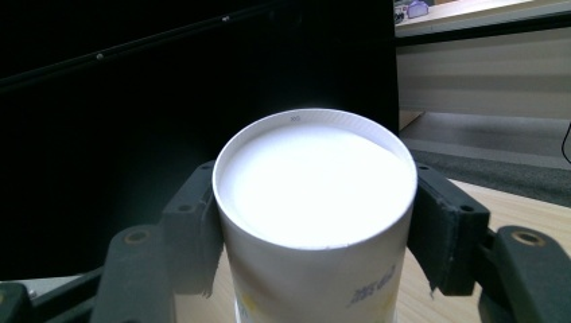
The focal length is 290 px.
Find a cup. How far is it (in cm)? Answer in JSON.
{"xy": [317, 202], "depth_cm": 7.7}
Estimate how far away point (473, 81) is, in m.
1.459
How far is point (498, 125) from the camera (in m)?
1.759
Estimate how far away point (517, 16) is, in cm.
98.6
